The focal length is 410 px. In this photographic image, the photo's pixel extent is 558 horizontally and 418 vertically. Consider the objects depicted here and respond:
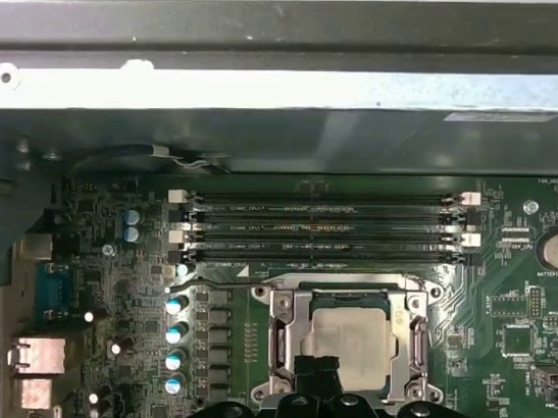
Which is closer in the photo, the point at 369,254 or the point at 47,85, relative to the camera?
the point at 47,85

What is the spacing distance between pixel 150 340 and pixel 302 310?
0.274 feet

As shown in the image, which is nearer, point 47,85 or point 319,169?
point 47,85

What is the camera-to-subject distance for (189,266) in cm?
21.4

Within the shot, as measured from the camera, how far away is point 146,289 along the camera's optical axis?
8.59 inches

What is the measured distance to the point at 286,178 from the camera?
21.7 centimetres

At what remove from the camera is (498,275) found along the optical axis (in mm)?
214

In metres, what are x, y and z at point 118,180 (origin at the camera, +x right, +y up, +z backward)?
(-0.087, 0.015, -0.221)

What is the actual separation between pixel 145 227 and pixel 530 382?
22.4cm

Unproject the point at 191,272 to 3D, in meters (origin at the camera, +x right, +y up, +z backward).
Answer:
(-0.047, -0.034, -0.217)

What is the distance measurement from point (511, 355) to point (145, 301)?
200mm

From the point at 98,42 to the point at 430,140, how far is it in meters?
0.112

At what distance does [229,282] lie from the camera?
21.5cm

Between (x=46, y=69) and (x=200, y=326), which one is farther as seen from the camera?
(x=200, y=326)

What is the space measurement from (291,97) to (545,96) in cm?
4.4

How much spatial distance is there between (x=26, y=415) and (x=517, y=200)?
277 mm

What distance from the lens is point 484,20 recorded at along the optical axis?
0.068m

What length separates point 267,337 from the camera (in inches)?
8.49

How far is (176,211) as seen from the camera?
0.202m

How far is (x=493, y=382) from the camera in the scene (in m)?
0.211

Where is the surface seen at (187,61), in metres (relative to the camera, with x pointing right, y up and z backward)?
(-0.016, 0.025, -0.071)
